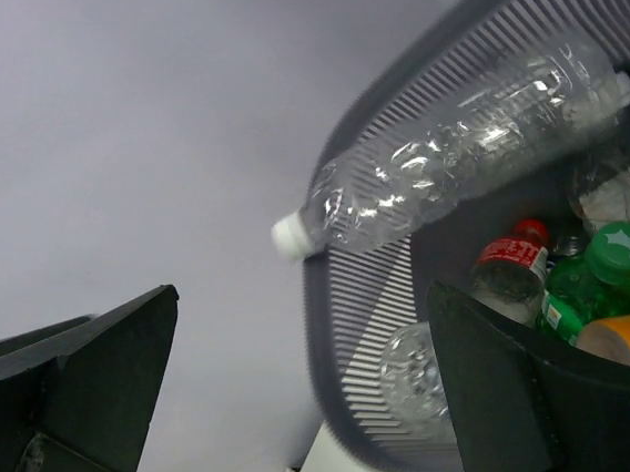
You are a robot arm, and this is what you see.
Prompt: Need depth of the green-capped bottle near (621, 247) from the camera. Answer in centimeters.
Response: It's about 23.2 cm away.

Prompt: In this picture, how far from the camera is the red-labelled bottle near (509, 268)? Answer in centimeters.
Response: Estimated at 33.9 cm.

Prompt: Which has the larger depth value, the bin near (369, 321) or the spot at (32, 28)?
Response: My answer is the spot at (32, 28).

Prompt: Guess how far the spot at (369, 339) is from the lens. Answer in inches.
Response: Its depth is about 11.5 in.

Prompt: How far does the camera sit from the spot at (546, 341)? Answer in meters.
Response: About 0.093 m from the camera.

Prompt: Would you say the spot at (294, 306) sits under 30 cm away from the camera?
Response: No

